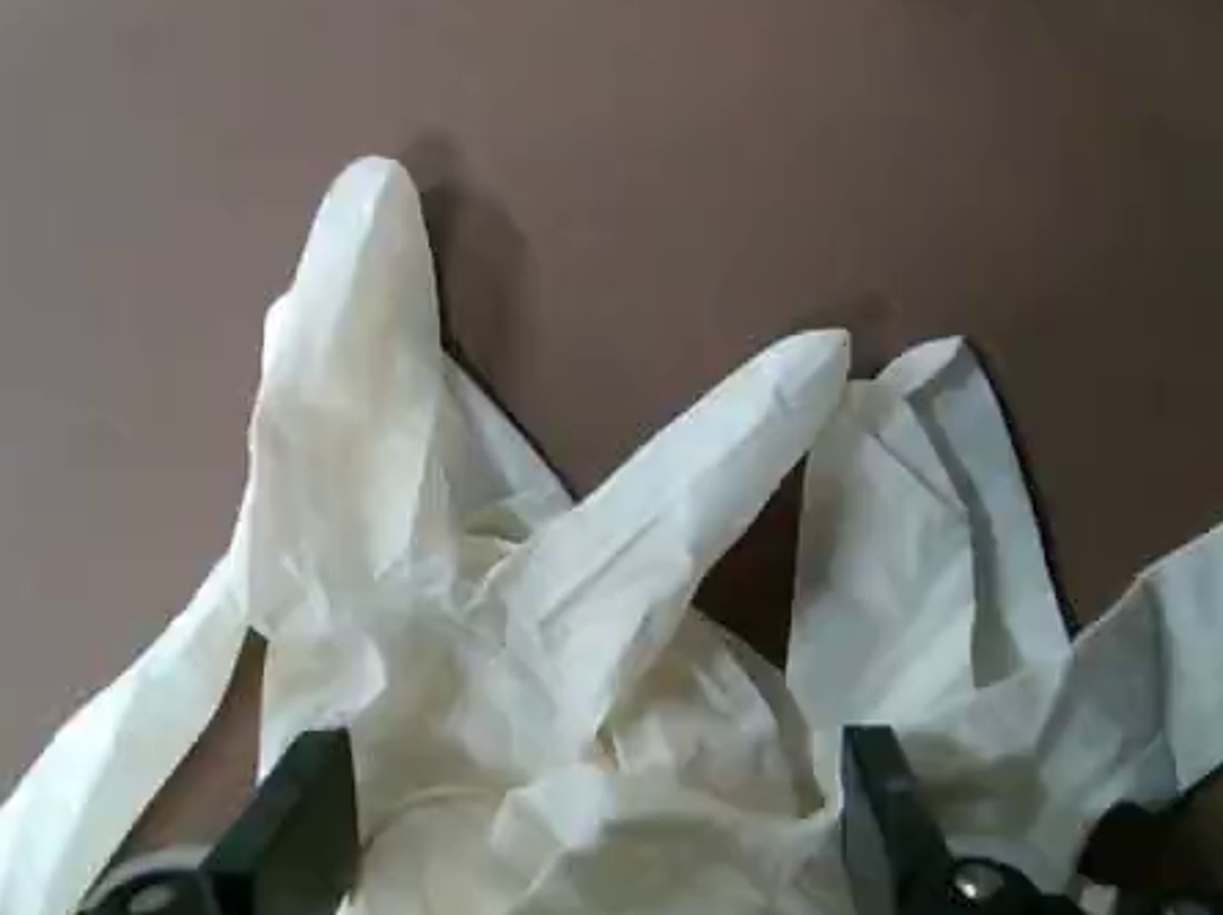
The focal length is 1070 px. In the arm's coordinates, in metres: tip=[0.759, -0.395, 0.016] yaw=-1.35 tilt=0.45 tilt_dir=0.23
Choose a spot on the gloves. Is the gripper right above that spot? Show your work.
Gloves: pixel (606, 682)
Where the gripper would land: (604, 756)
Gap right in the image ≈ 0.001 m
Gap up in the image ≈ 0.010 m
Image right, in the arm's axes = (cos(yaw), sin(yaw)) = (cos(-1.35), sin(-1.35)) = (0.219, -0.976)
Image up, in the arm's axes = (-sin(yaw), cos(yaw)) = (0.976, 0.219)
Move = gap right × image right + gap up × image up = 0.001 × (0.219, -0.976) + 0.010 × (0.976, 0.219) = (0.010, 0.001) m
Target = tip + move = (0.759, -0.395) + (0.010, 0.001) = (0.769, -0.394) m
Distance to move = √(0.010² + 0.001²) = 0.010 m
Lined up (within 0.02 m)? 0.010 < 0.02, so yes
